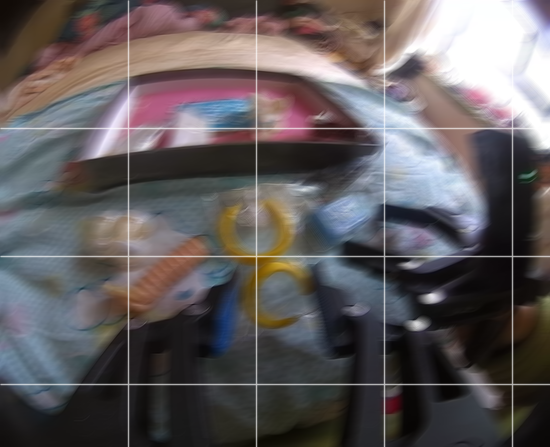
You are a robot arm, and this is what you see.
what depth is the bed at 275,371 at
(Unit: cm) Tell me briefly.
The bed at 275,371 sits 10.8cm from the camera.
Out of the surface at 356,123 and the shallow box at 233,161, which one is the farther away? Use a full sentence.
Between the shallow box at 233,161 and the surface at 356,123, the one that lies farther from the camera is the surface at 356,123.
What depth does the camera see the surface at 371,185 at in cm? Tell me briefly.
The surface at 371,185 lies at roughly 22.8cm from the camera.
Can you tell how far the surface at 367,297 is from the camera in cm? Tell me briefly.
The surface at 367,297 sits 14.8cm from the camera.
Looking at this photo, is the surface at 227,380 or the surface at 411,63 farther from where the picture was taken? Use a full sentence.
In this photo, of the surface at 227,380 and the surface at 411,63, the more distant one is the surface at 411,63.
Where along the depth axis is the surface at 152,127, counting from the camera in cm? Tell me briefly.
The surface at 152,127 lies at roughly 17.8cm from the camera.
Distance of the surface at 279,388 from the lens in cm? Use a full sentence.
The picture puts the surface at 279,388 at a depth of 10.3cm.
